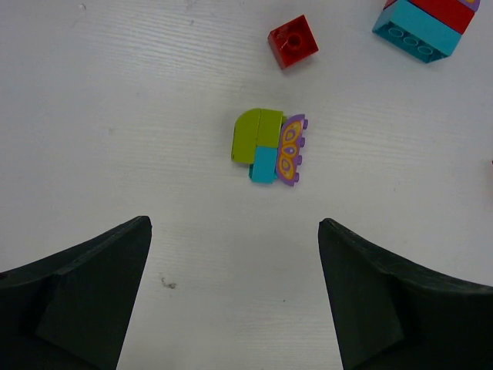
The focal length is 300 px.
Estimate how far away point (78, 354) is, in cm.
8.7
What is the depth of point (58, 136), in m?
0.271
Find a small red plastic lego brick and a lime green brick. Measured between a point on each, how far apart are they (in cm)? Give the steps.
Small red plastic lego brick: at (291, 42), depth ≈ 25.0 cm
Lime green brick: at (271, 119), depth ≈ 25.2 cm
Difference in the image plane ≈ 6.7 cm
Depth difference = 25.2 - 25.0 = 0.2 cm
Straight-line distance = sqrt(difference in the image plane^2 + depth difference^2) = sqrt(6.7^2 + 0.2^2) = 6.7 cm
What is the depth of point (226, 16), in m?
0.262
